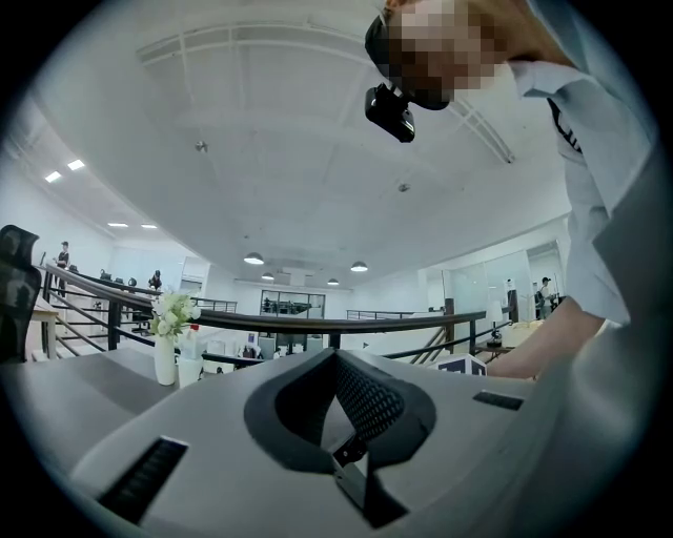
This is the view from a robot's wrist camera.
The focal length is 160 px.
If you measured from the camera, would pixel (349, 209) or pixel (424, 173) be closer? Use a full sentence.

Of pixel (349, 209) and pixel (424, 173), the one in front from the camera's view is pixel (424, 173).

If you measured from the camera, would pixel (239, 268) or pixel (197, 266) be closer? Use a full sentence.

Of pixel (239, 268) and pixel (197, 266), the one in front from the camera's view is pixel (197, 266).

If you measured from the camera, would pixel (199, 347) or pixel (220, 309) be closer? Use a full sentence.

Of pixel (199, 347) and pixel (220, 309), the one in front from the camera's view is pixel (199, 347).

